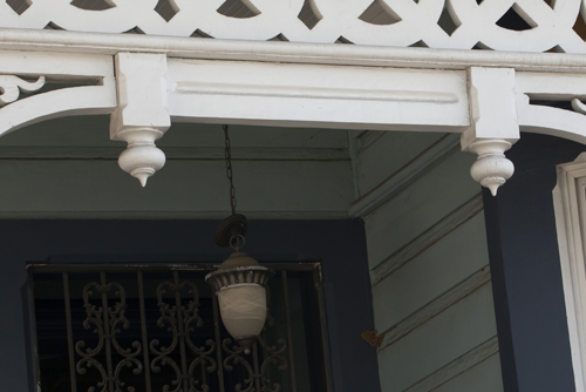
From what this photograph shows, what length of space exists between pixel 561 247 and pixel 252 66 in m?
2.03

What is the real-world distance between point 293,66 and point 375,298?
3414 mm

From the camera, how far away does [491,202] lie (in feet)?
28.9

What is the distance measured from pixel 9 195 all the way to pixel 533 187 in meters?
2.01

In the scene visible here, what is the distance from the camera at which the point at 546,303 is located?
8652mm

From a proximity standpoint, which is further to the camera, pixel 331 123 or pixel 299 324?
pixel 299 324

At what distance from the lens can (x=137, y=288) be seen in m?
10.6

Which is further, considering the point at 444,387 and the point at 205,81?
the point at 444,387

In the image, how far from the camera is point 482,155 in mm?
7352

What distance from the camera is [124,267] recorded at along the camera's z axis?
9.94 metres

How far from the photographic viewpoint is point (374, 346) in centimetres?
1035

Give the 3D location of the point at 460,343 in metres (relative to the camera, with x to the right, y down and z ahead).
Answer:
(0.57, 0.51, 9.45)

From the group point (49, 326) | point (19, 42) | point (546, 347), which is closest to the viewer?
point (19, 42)

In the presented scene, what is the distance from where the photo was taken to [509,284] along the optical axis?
8.65m

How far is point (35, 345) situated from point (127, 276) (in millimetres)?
766

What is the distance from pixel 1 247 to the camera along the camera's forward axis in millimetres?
9525

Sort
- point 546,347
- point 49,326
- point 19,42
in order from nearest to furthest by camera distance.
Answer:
point 19,42
point 546,347
point 49,326

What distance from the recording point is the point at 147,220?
10061 millimetres

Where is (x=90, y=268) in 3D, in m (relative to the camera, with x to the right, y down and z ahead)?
(-0.72, 0.26, 9.83)

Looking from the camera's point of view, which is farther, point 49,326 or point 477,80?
point 49,326

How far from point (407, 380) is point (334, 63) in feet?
9.96

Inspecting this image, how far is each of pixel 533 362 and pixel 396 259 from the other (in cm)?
176

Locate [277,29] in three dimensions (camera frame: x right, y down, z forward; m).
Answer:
(-0.04, -0.43, 7.18)
